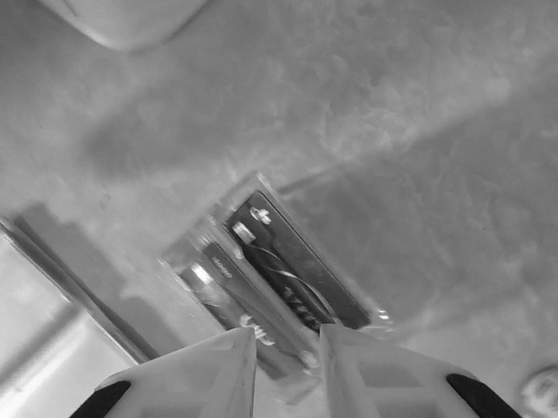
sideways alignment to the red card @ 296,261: Right: 0.6 centimeters
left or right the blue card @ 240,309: Left
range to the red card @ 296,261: 16.9 centimeters
